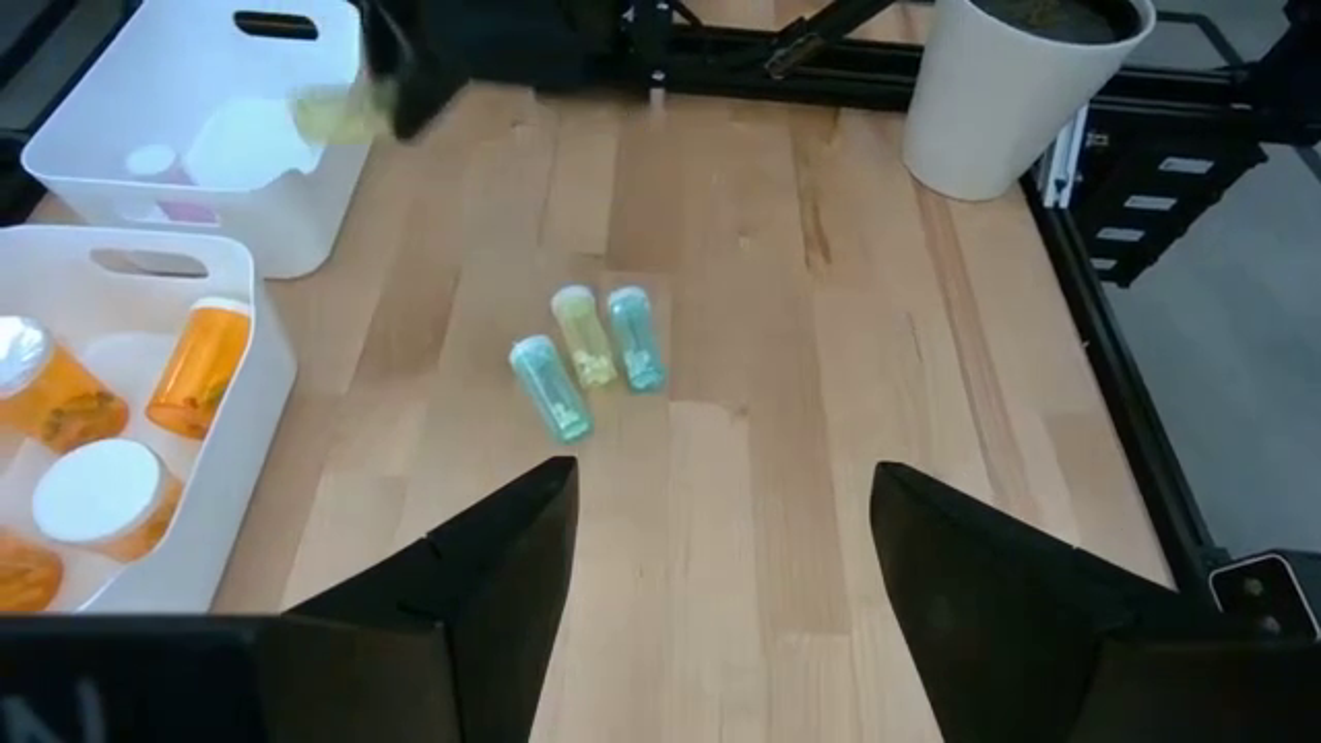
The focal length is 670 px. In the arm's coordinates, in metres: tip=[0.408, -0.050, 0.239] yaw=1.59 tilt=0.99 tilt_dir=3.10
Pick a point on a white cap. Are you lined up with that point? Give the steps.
White cap: pixel (104, 483)
Where the gripper would land if lowered straight down: (641, 734)
Gap right in the image ~ -0.233 m
Gap up in the image ~ 0.079 m
Image right, in the arm's axes = (cos(yaw), sin(yaw)) = (cos(1.59), sin(1.59)) = (-0.019, 1.000)
Image up, in the arm's axes = (-sin(yaw), cos(yaw)) = (-1.000, -0.019)
Move = gap right * image right + gap up * image up = -0.233 * (-0.019, 1.000) + 0.079 * (-1.000, -0.019) = (-0.075, -0.235) m
Target = tip + move = (0.408, -0.050) + (-0.075, -0.235) = (0.333, -0.285) m
Length of the move = sqrt((-0.075)**2 + (-0.235)**2) = 0.247 m
Lined up (within 0.02 m)? 0.247 >= 0.02, so no
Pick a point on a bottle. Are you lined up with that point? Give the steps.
Bottle: pixel (630, 306)
Where the gripper would land if lowered straight down: (641, 734)
Gap right in the image ~ -0.014 m
Gap up in the image ~ 0.229 m
Image right, in the arm's axes = (cos(yaw), sin(yaw)) = (cos(1.59), sin(1.59)) = (-0.019, 1.000)
Image up, in the arm's axes = (-sin(yaw), cos(yaw)) = (-1.000, -0.019)
Move = gap right * image right + gap up * image up = -0.014 * (-0.019, 1.000) + 0.229 * (-1.000, -0.019) = (-0.229, -0.018) m
Target = tip + move = (0.408, -0.050) + (-0.229, -0.018) = (0.179, -0.068) m
Length of the move = sqrt((-0.229)**2 + (-0.018)**2) = 0.230 m
Lined up (within 0.02 m)? 0.230 >= 0.02, so no
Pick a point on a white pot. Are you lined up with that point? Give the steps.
White pot: pixel (1006, 81)
Where the gripper would land if lowered straight down: (641, 734)
Gap right in the image ~ 0.224 m
Gap up in the image ~ 0.364 m
Image right, in the arm's axes = (cos(yaw), sin(yaw)) = (cos(1.59), sin(1.59)) = (-0.019, 1.000)
Image up, in the arm's axes = (-sin(yaw), cos(yaw)) = (-1.000, -0.019)
Move = gap right * image right + gap up * image up = 0.224 * (-0.019, 1.000) + 0.364 * (-1.000, -0.019) = (-0.368, 0.217) m
Target = tip + move = (0.408, -0.050) + (-0.368, 0.217) = (0.040, 0.167) m
Length of the move = sqrt((-0.368)**2 + 0.217**2) = 0.427 m
Lined up (within 0.02 m)? 0.427 >= 0.02, so no
